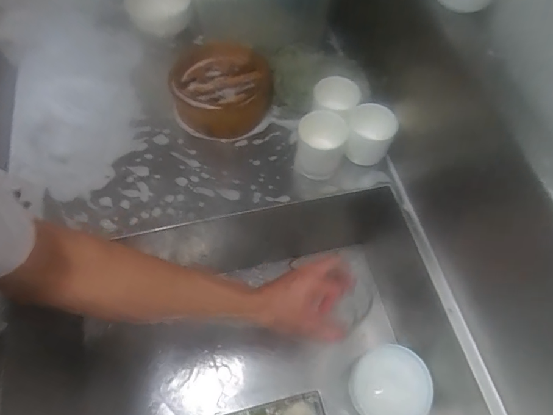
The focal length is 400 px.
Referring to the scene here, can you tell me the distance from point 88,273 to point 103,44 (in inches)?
19.96

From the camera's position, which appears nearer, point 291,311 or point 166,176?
point 291,311

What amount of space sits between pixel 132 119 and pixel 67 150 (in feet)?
0.344

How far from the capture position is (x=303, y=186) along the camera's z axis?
1.852 ft

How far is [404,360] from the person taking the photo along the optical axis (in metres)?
0.568

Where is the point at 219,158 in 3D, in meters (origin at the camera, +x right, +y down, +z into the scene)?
(-0.083, -0.072, 0.591)

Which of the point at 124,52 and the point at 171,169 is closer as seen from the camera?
the point at 171,169

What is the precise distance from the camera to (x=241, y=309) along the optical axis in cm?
48.4

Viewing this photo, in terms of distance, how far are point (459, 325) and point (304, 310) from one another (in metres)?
0.191

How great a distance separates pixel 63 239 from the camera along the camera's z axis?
402 millimetres

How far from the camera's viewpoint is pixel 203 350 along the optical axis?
0.640 m

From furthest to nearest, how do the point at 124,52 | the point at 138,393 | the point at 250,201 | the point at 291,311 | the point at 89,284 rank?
the point at 124,52 → the point at 138,393 → the point at 250,201 → the point at 291,311 → the point at 89,284

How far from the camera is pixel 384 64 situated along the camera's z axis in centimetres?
62.2

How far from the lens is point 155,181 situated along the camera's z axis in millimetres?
568

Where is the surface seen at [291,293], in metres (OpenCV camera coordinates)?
(0.019, 0.107, 0.494)

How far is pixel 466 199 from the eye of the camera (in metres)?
0.581

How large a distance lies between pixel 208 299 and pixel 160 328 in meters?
0.235

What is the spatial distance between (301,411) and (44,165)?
1.785ft

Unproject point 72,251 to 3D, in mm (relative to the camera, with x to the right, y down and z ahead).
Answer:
(-202, 43, 403)

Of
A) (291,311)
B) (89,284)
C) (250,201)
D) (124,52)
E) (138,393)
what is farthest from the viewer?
(124,52)

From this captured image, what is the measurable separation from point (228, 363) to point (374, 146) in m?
0.402

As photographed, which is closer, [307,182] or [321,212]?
[307,182]

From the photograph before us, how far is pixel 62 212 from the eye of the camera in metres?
0.539
